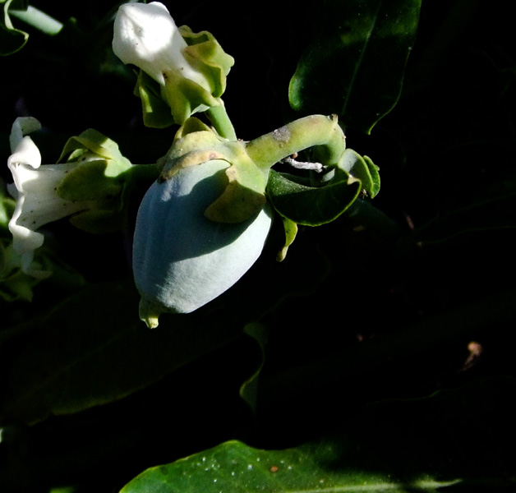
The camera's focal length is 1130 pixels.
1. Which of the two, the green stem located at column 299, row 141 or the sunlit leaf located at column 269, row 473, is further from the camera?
sunlit leaf
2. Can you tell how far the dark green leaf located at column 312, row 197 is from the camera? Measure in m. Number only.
0.165
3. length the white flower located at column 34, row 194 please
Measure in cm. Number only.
2.7
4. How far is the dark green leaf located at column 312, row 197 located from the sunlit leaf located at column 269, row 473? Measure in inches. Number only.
2.6
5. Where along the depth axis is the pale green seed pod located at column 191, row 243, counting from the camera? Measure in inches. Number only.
6.4
